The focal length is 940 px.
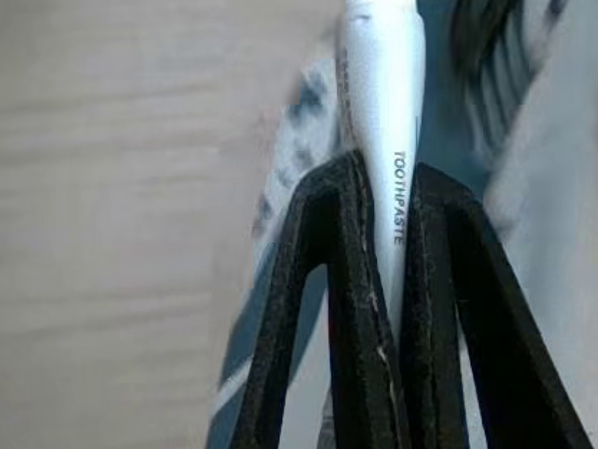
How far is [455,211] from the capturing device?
0.120m

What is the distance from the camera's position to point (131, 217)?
0.295 meters

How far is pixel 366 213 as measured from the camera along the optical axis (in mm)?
120

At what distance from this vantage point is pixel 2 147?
309 mm

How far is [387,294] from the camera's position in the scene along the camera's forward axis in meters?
0.112

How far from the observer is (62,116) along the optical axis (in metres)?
0.313

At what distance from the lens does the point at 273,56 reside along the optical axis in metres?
0.318

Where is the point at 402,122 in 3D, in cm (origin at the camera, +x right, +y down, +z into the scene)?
(1.3, -1.4, 12.4)

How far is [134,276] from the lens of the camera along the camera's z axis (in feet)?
0.940

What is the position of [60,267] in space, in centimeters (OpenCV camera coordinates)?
(-7.4, 1.3, 28.9)

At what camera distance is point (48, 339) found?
27.9cm

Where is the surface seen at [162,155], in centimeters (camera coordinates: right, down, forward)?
(-4.5, -2.3, 30.4)
